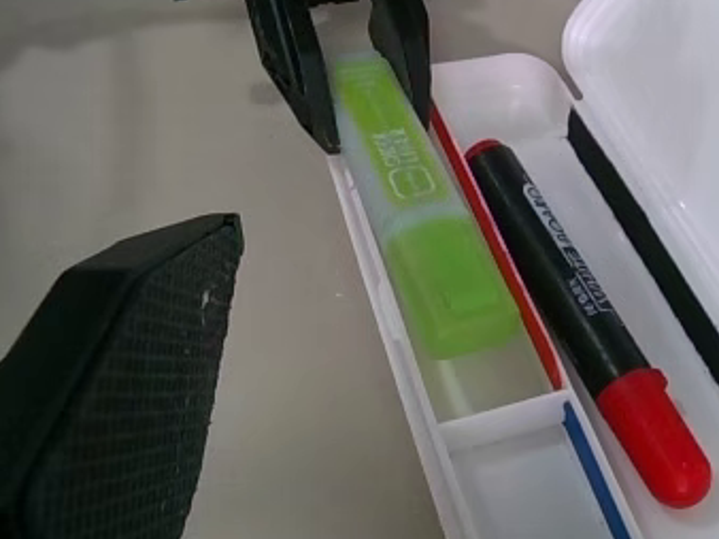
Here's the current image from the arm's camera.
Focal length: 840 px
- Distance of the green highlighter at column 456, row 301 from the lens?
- 22.8 centimeters
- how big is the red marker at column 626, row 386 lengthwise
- 12.5 centimeters
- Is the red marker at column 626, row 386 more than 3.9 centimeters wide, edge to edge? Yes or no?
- No
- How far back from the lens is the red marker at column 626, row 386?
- 22.3 centimeters
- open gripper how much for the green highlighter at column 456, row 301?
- 2.8 centimeters
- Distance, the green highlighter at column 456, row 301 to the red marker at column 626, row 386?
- 5.1 centimeters
